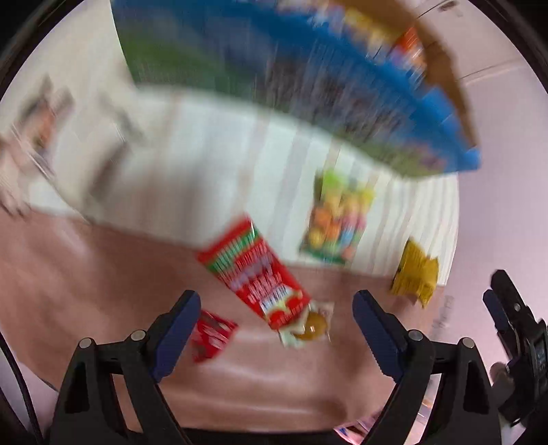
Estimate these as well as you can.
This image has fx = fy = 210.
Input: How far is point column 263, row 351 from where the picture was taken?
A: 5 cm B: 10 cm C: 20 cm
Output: C: 20 cm
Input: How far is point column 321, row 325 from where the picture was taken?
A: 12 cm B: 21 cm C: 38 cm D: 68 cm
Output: B: 21 cm
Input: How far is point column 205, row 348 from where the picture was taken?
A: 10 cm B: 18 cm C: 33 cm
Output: B: 18 cm
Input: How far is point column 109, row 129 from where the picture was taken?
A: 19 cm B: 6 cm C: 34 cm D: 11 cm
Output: D: 11 cm
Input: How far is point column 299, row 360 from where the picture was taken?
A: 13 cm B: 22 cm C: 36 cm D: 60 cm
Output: B: 22 cm
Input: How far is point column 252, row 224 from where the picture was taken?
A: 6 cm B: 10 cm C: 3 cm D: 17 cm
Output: D: 17 cm
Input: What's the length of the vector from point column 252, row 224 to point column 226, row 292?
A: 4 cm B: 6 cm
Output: B: 6 cm
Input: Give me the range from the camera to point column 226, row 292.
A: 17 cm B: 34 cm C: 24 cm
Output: A: 17 cm
